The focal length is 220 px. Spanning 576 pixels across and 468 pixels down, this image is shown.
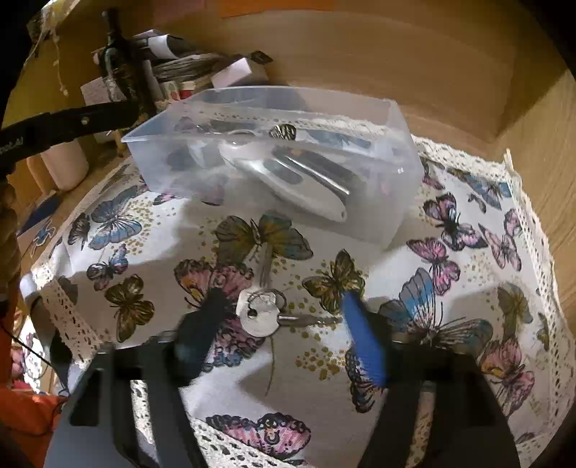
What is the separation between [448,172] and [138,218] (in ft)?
1.245

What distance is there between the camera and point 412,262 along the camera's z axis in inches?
5.96

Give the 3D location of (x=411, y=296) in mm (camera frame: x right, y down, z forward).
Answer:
(91, 40, 134)

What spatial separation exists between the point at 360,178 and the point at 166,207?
0.179m

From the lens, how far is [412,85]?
0.814ft

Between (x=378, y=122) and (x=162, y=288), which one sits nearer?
(x=162, y=288)

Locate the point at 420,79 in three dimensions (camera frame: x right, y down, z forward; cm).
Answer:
(21.8, -25.3, 23.2)

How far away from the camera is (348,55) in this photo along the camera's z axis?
0.829 ft

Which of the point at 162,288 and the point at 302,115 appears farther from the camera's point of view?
the point at 302,115

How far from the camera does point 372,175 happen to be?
0.394ft

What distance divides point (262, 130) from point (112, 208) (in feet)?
0.760

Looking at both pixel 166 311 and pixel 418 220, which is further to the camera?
pixel 418 220

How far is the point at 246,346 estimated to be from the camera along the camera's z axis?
4.72 inches

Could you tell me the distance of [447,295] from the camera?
130 mm

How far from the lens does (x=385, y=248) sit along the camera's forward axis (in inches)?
6.31

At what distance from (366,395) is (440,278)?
0.345 feet

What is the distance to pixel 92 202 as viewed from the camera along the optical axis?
0.213 meters

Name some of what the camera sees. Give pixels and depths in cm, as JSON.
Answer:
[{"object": "matt printed cloth", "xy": [449, 273], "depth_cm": 14.2}]
